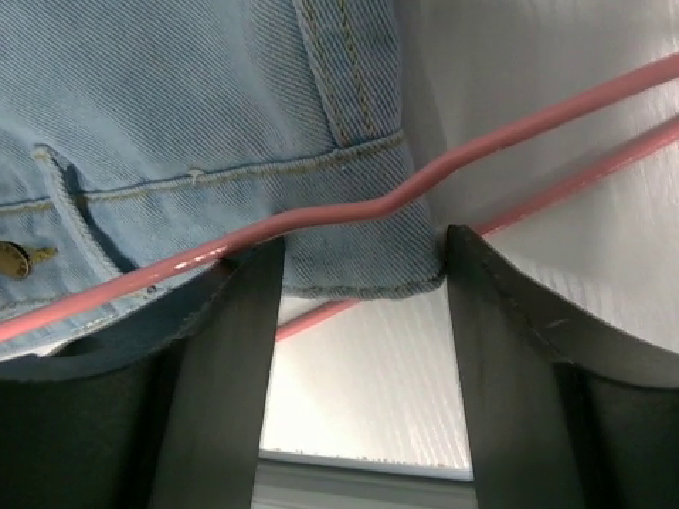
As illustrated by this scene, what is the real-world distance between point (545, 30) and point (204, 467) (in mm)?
123

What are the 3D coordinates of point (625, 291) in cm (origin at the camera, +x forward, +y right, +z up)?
(15.0, 7.9, -1.0)

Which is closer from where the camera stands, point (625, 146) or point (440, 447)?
point (625, 146)

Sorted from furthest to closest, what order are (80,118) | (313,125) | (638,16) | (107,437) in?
(80,118) > (313,125) > (638,16) > (107,437)

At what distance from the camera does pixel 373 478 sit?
211 millimetres

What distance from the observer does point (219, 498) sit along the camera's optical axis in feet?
0.373

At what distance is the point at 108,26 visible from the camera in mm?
169

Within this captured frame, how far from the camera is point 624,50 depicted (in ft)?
0.414

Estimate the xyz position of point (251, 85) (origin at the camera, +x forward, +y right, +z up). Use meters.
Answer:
(0.160, -0.025, 0.049)

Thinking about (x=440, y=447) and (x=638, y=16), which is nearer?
(x=638, y=16)

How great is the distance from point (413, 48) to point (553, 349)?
0.297ft

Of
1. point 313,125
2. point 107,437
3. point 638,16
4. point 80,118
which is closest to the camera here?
point 107,437

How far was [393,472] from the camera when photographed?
20.6 cm

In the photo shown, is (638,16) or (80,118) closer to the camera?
(638,16)

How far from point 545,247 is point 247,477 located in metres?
0.098

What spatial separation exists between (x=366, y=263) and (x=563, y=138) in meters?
0.067

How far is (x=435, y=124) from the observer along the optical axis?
0.148 meters

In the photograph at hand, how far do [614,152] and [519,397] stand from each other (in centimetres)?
7.6

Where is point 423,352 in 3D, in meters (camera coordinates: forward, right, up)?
(0.182, 0.027, -0.032)

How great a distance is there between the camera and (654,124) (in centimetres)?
13.1

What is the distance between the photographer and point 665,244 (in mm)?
142

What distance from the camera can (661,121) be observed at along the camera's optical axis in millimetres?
130

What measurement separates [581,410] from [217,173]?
0.439ft
